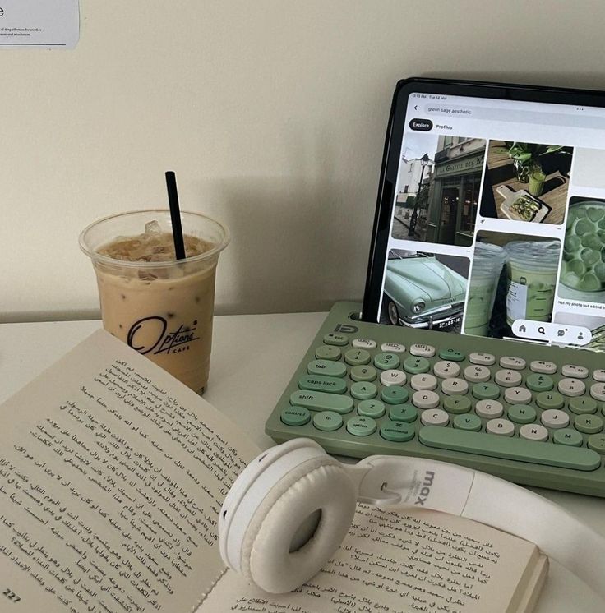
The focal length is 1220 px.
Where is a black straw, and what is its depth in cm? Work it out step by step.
Pixel: (175, 214)
Opposite edges: (169, 170), (181, 259)
Apparent size = sqrt((181 - 169)^2 + (259 - 170)^2) = 90 px
True size ≈ 5.5 cm
Distance = focal length * true size / apparent size = 1220 * 5.5 / 90 = 74.6 cm
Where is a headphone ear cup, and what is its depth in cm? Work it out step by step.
Pixel: (290, 519)
Opposite edges: (257, 585), (339, 465)
Apparent size = sqrt((339 - 257)^2 + (585 - 465)^2) = 145 px
True size ≈ 7.3 cm
Distance = focal length * true size / apparent size = 1220 * 7.3 / 145 = 61.4 cm
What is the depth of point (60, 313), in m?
0.924
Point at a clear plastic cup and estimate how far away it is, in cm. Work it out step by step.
Pixel: (159, 292)
Opposite edges: (127, 213), (200, 392)
Apparent size = sqrt((200 - 127)^2 + (392 - 213)^2) = 193 px
True size ≈ 12.2 cm
Distance = focal length * true size / apparent size = 1220 * 12.2 / 193 = 77.1 cm
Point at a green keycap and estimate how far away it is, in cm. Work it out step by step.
Pixel: (510, 447)
Opposite edges: (418, 434), (599, 460)
Apparent size = sqrt((599 - 418)^2 + (460 - 434)^2) = 183 px
True size ≈ 10.7 cm
Distance = focal length * true size / apparent size = 1220 * 10.7 / 183 = 71.3 cm
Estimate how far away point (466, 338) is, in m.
0.823
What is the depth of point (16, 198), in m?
0.873
